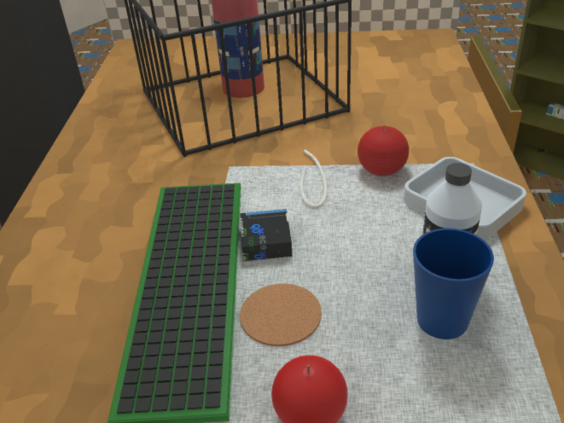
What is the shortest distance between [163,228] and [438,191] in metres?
0.404

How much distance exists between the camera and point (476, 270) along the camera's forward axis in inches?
28.52

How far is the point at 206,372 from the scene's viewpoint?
0.702 metres

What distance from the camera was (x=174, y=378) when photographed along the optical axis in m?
0.694

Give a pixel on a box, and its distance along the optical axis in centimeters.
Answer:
(265, 234), 86.8 centimeters

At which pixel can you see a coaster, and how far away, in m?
(281, 315), 0.778 m

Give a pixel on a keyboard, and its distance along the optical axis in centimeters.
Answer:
(183, 313), 77.3 centimeters

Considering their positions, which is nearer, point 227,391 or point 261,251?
point 227,391

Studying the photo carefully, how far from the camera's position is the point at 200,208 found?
0.943m

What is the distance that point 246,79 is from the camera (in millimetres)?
1240

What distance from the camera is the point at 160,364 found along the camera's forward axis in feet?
2.332

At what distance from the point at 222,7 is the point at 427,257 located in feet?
2.189

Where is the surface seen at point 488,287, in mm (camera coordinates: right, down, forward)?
(272, 101, 800)

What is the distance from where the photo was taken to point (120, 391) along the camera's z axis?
0.688m

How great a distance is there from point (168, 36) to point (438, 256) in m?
0.539

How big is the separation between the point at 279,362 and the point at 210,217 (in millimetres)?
281

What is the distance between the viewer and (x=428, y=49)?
1406 millimetres

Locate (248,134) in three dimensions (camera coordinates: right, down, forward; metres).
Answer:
(-0.061, -0.141, 1.127)

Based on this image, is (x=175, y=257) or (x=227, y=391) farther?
(x=175, y=257)
